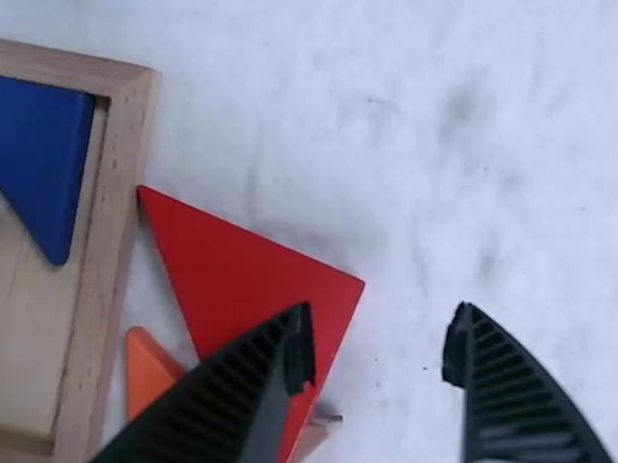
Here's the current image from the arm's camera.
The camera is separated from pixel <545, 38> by 15.5 centimeters.
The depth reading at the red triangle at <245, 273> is 15.3 centimeters.
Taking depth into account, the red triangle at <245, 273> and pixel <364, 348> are 4.1 centimeters apart.
